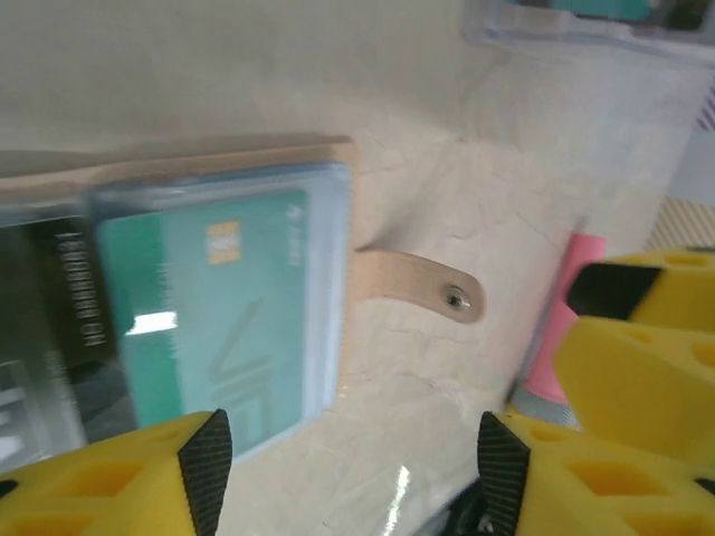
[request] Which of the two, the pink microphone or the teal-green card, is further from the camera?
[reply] pink microphone
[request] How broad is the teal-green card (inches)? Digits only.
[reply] 2.1
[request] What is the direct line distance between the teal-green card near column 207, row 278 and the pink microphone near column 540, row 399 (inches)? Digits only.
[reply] 12.6
